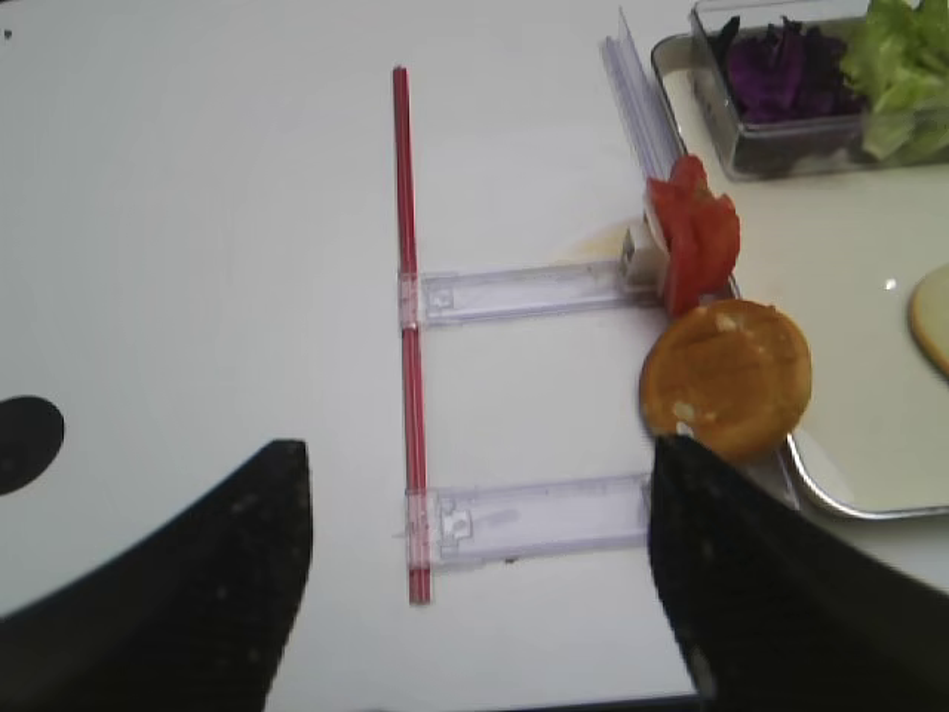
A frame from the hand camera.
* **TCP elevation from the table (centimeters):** 24
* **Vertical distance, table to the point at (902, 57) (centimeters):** 4
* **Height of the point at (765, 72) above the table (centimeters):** 4
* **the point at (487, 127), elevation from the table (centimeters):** 0
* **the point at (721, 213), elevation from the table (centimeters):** 6
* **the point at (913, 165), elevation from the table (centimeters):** 0
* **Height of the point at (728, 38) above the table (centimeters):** 4
